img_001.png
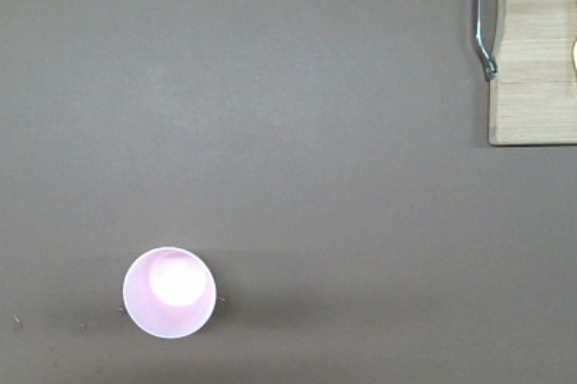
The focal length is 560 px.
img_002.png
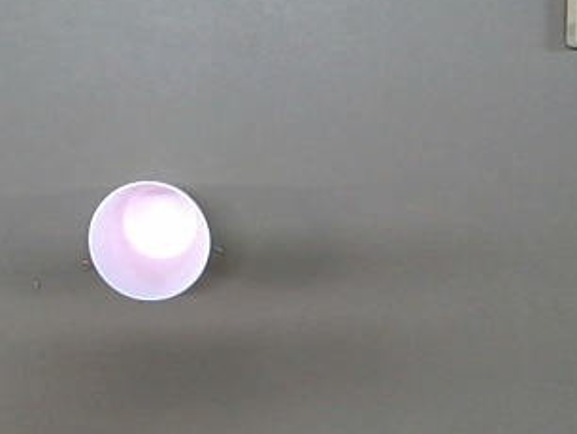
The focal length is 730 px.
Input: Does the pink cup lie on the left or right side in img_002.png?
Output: left
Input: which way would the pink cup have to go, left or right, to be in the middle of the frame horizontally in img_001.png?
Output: right
